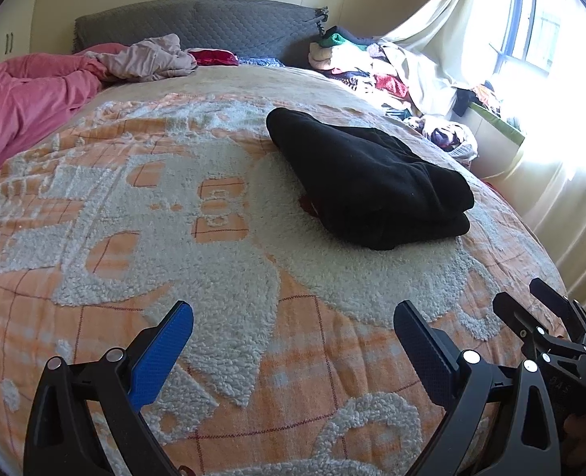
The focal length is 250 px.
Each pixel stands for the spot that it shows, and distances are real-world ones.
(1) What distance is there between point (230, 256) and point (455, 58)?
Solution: 225.1 cm
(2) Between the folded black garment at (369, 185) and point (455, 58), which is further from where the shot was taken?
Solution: Point (455, 58)
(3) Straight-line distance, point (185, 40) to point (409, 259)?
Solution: 211.3 cm
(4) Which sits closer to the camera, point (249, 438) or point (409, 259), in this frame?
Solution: Point (249, 438)
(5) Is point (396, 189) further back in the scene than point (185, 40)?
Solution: No
